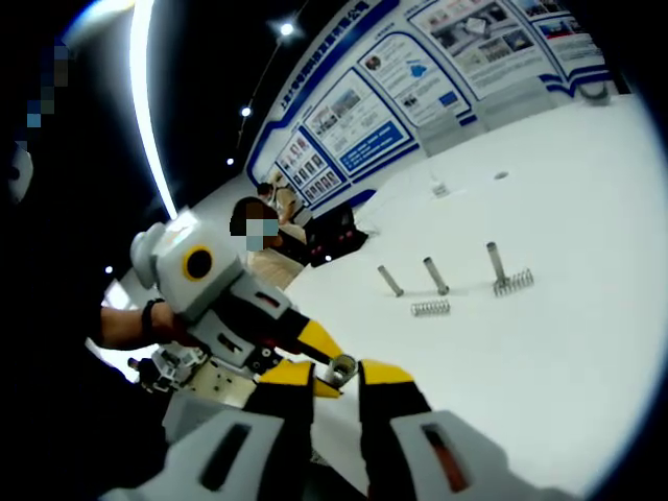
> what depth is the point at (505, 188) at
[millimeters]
~330 mm.
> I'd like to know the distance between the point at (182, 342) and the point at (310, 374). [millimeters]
~190 mm.
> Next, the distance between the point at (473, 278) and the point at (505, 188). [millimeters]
~247 mm.
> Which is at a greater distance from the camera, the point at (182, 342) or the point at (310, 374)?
The point at (182, 342).
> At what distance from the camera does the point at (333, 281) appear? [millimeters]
~556 mm.
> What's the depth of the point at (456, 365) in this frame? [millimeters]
~173 mm.
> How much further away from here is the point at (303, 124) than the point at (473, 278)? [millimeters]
~2369 mm.
